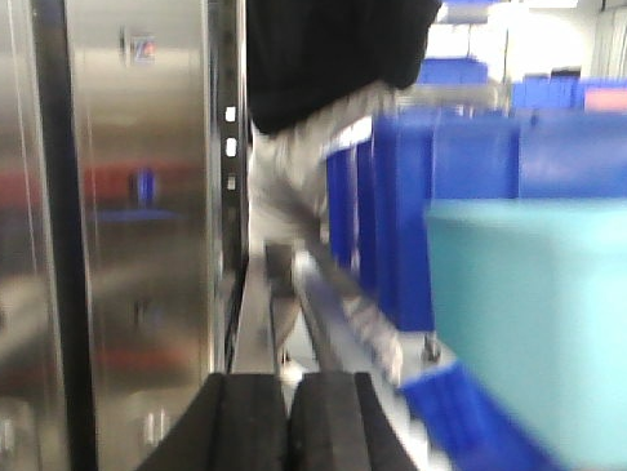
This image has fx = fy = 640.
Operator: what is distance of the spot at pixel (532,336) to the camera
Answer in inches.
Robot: about 14 in
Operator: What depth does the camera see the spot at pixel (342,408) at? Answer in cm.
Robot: about 10 cm
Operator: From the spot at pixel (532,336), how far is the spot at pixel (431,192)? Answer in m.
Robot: about 0.19 m
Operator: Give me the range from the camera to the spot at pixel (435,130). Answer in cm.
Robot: about 50 cm
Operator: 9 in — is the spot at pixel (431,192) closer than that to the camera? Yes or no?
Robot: no
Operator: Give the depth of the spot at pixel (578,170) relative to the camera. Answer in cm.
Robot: about 54 cm
